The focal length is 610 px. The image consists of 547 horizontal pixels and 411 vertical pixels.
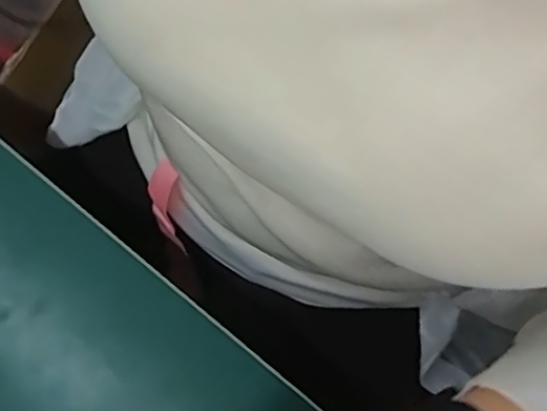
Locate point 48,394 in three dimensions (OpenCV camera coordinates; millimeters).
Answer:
(-128, 108, 336)

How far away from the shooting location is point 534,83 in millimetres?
197

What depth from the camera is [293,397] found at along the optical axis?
350 mm

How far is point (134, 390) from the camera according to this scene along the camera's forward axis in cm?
34.2

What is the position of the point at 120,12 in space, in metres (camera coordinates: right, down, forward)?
(-0.069, -0.086, 0.264)

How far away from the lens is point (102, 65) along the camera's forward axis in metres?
0.51

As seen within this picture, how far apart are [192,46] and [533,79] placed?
0.419 feet

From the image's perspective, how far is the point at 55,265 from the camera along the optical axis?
0.36m

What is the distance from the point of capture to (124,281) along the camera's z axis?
37.3 cm

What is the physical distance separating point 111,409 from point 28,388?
4.9 centimetres

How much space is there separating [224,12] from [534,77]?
4.27 inches

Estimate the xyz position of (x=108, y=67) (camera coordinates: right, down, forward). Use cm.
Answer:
(-13.9, -11.6, 49.7)

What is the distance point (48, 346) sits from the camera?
0.34 metres

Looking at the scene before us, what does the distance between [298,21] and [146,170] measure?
282mm

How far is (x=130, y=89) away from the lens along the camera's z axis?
460mm

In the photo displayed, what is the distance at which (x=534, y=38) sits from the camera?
19.0 centimetres
